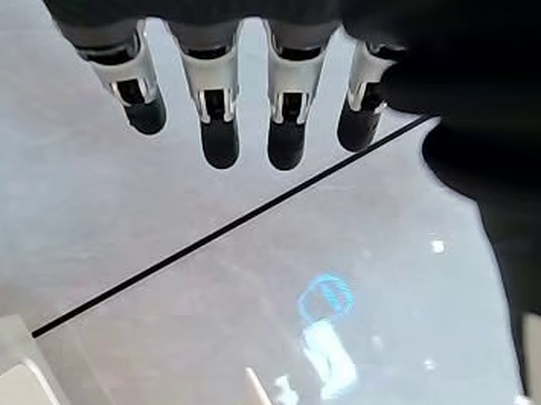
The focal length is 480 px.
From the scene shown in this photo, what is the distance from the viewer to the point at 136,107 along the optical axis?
16.7 cm

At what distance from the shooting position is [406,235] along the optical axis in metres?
0.482

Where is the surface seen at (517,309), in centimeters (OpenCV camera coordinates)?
(4.1, 1.8, 7.8)

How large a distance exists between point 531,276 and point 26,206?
1.365 feet

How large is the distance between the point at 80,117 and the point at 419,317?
0.373 meters

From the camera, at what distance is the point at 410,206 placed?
1.596ft

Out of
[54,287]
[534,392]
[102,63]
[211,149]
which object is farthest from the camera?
[54,287]

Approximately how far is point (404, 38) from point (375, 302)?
1.412ft

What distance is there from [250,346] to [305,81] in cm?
34.2

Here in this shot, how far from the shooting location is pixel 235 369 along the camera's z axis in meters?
0.430

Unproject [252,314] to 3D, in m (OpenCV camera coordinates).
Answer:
(-0.017, 0.106, 0.439)

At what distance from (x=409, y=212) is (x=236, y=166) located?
18.0 cm

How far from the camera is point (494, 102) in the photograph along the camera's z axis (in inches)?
2.31

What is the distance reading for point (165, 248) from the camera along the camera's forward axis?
1.407 feet

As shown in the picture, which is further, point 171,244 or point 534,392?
point 171,244

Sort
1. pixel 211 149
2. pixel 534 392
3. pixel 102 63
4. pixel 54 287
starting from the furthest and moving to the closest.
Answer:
pixel 54 287 → pixel 211 149 → pixel 102 63 → pixel 534 392

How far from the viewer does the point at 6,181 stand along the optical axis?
0.405 m

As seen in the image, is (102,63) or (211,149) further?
(211,149)

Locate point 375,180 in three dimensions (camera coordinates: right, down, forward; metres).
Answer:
(0.105, -0.021, 0.482)

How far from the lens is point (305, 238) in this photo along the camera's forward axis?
45.9cm

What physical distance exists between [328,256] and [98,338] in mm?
224

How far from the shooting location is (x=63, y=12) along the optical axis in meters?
0.086
